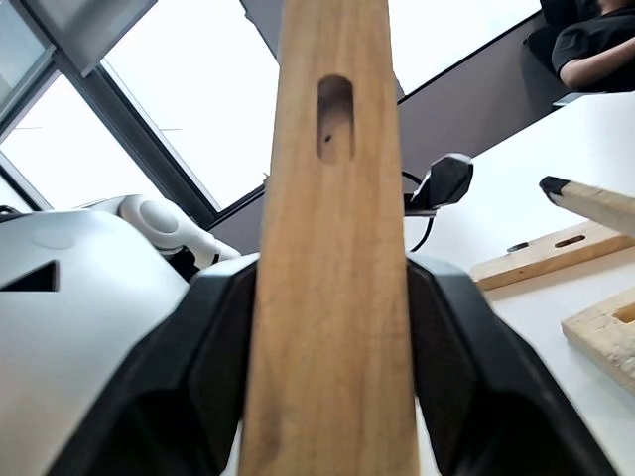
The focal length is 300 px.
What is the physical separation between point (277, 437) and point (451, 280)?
0.054m

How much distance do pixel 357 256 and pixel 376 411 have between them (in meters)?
0.038

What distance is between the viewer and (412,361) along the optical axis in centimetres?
7.5

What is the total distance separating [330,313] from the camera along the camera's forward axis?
78 millimetres

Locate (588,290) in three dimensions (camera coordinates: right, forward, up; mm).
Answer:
(261, 294, -37)

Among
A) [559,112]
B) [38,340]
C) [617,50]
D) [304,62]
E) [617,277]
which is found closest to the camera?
[304,62]

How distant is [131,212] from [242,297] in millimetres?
249

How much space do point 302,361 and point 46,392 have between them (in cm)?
12.9

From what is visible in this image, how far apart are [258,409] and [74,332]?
0.128 m

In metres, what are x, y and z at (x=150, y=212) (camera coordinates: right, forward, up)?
(-0.160, 0.280, 0.037)

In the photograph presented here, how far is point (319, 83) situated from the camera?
10.0cm

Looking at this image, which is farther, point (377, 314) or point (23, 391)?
point (23, 391)

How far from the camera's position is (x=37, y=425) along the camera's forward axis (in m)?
0.120

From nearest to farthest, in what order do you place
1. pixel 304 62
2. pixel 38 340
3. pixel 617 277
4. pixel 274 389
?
pixel 274 389 < pixel 304 62 < pixel 38 340 < pixel 617 277

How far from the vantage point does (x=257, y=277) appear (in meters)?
0.083

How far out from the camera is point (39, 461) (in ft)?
0.377

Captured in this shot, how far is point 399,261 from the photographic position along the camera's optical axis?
0.269ft

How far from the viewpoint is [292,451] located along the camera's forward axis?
6.9 cm

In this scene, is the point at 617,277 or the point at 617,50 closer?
the point at 617,277

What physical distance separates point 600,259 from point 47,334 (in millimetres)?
455

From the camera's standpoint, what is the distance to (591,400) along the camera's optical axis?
0.218 meters

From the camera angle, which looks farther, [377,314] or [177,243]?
[177,243]

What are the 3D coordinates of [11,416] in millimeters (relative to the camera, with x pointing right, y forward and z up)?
(-124, 117, -66)
